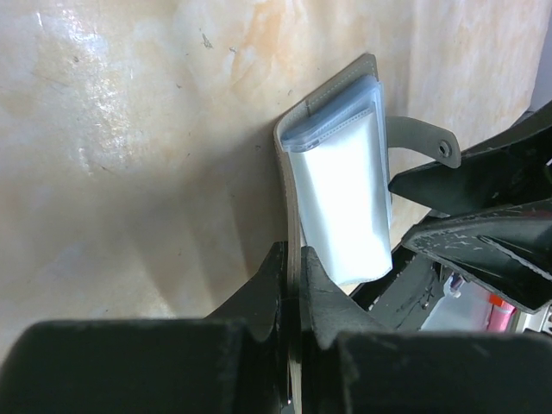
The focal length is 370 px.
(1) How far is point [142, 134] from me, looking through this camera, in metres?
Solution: 0.118 m
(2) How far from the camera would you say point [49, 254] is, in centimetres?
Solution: 10.8 cm
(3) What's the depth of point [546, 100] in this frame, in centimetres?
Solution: 59.1 cm
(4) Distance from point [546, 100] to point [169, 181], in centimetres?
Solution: 69.0 cm
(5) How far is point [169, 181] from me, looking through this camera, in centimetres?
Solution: 13.0 cm
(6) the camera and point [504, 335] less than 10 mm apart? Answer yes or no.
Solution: no
